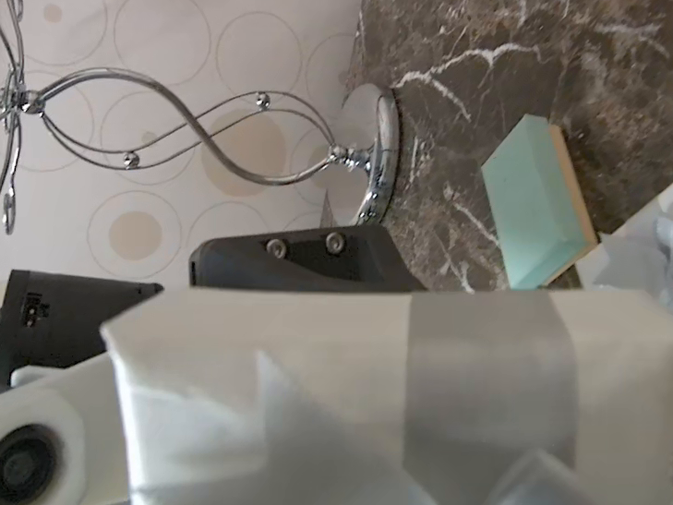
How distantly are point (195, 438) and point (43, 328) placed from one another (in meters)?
0.22

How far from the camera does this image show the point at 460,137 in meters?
0.47

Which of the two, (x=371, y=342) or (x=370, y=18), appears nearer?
(x=371, y=342)

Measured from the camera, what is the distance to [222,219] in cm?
79.0

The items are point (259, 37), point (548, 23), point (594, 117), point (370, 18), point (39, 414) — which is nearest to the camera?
point (39, 414)

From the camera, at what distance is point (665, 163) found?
28.2cm

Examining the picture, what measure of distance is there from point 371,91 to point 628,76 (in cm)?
32.4

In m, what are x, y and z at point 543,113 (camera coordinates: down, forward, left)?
(-0.082, 0.371, -0.131)

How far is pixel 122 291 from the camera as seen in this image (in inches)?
11.58

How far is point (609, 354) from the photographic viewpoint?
73mm

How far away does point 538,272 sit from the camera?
332mm

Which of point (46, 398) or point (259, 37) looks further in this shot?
point (259, 37)

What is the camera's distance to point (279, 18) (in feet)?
2.43

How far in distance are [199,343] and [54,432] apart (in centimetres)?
13.0

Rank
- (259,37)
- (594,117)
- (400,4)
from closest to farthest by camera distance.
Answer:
(594,117)
(400,4)
(259,37)

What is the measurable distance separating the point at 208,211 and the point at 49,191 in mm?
174

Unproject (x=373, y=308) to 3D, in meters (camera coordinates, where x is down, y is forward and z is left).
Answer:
(0.007, 0.083, -0.005)

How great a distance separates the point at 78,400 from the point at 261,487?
0.13 metres

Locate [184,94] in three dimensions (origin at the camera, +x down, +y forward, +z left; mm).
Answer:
(-178, 742, 177)

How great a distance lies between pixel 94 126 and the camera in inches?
28.31

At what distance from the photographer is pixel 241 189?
785 mm

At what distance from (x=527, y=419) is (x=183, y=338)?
1.68 inches

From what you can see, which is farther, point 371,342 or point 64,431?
point 64,431
